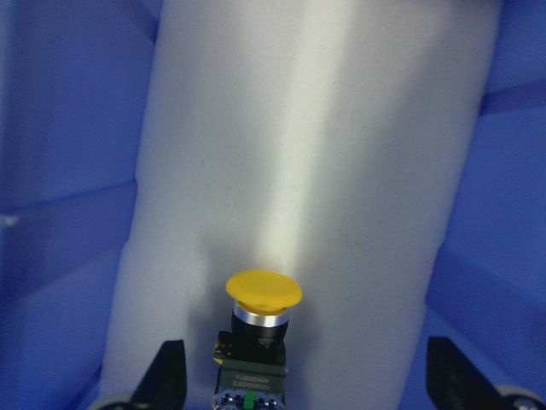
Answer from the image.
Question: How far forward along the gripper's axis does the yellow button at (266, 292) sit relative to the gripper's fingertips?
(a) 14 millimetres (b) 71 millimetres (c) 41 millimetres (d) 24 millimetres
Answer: (c)

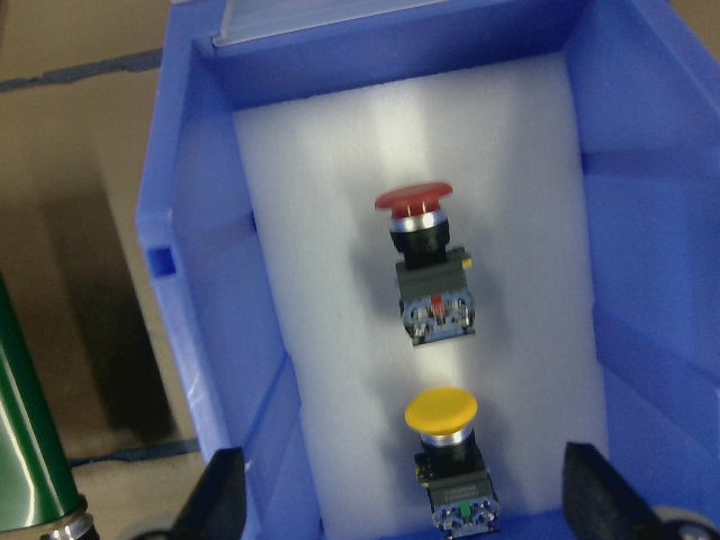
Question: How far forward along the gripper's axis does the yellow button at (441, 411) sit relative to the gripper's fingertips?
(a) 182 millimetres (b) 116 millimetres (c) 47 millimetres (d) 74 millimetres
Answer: (b)

